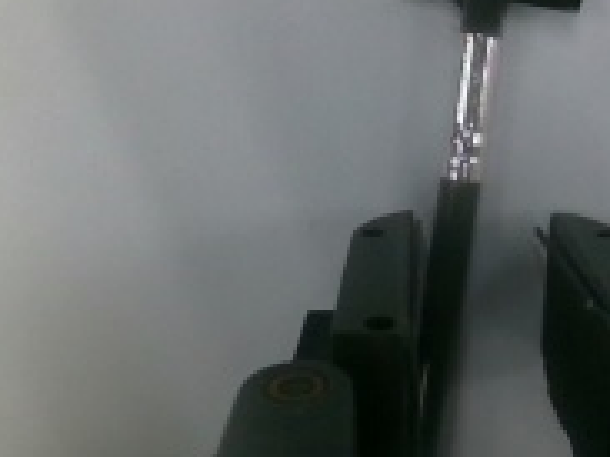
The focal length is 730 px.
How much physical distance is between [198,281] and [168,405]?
0.072 ft

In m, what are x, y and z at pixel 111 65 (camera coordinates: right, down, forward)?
(-0.028, -0.025, 0.114)

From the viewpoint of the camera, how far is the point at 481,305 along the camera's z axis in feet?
0.355

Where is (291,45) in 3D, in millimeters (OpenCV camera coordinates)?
(-2, -27, 107)

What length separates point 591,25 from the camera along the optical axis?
0.097 metres

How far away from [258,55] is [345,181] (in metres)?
0.022

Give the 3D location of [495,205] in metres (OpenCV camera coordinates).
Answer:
(0.028, -0.003, 0.105)

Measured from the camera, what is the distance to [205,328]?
0.391ft

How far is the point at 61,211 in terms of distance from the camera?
0.121 metres

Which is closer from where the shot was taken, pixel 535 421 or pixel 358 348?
pixel 358 348

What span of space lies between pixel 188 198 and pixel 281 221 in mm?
15

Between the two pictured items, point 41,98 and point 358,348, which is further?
point 41,98

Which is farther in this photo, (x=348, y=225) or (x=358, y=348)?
(x=348, y=225)

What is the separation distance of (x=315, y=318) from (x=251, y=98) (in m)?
0.038

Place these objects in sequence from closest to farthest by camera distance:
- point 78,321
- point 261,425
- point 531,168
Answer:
point 261,425 → point 531,168 → point 78,321

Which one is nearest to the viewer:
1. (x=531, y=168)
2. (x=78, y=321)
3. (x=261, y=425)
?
(x=261, y=425)

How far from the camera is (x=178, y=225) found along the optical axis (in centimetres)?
11.7

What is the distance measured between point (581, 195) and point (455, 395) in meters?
0.037

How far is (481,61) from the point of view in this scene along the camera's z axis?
10.0 centimetres

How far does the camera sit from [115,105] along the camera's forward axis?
0.379ft

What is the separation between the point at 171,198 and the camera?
116 mm

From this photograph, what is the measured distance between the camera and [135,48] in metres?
0.113
